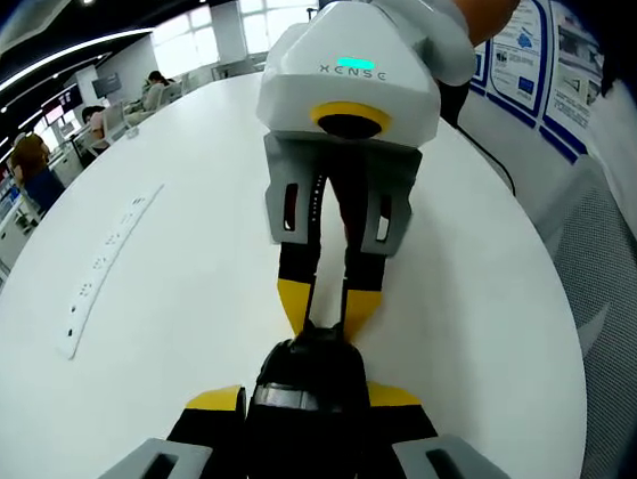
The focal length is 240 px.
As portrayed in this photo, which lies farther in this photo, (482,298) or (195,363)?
(482,298)

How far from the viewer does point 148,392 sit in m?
0.126

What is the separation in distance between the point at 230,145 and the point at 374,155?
0.358 meters

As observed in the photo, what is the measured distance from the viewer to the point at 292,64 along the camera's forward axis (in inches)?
2.18

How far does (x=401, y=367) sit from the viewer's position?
14.4 cm

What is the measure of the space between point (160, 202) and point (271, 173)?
262 mm

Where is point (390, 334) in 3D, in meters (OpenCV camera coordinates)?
(0.053, 0.068, 0.161)

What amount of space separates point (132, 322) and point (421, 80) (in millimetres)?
263

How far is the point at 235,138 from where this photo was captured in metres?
0.423

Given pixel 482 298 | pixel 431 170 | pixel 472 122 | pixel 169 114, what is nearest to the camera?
pixel 482 298

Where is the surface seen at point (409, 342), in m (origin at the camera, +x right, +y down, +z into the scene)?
(0.067, 0.073, 0.156)

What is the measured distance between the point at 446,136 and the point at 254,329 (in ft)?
1.635

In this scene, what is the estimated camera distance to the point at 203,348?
156 millimetres

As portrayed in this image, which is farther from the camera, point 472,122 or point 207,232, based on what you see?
point 472,122

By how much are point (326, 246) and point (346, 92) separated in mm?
167

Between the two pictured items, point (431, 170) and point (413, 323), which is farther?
point (431, 170)

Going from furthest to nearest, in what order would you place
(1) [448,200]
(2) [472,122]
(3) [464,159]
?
(2) [472,122] → (3) [464,159] → (1) [448,200]

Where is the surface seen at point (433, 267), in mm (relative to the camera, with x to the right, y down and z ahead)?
(104, 23, 201)

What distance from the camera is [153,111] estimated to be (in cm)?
233.3

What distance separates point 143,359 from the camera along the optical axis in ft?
0.475

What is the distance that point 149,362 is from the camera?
5.68 inches

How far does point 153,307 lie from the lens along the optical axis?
0.180 metres
